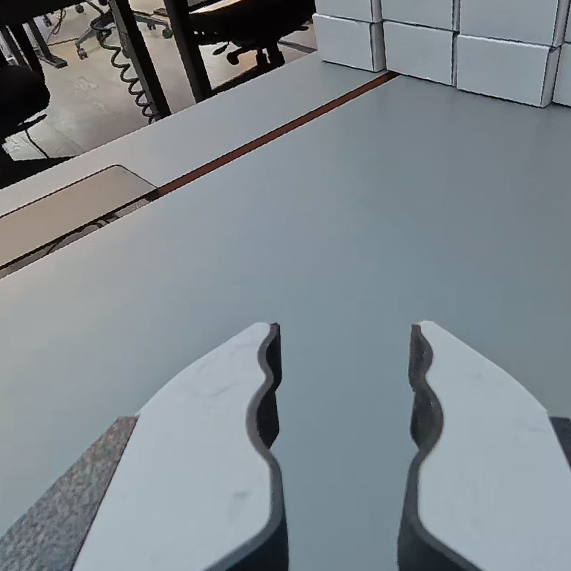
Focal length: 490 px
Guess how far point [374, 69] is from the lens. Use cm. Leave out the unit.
66.1
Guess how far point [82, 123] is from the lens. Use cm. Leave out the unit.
298.1
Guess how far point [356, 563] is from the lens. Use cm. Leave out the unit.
19.8
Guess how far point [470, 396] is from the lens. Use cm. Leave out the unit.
9.1
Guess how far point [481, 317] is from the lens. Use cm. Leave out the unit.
29.8
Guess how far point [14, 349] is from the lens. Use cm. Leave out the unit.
37.4
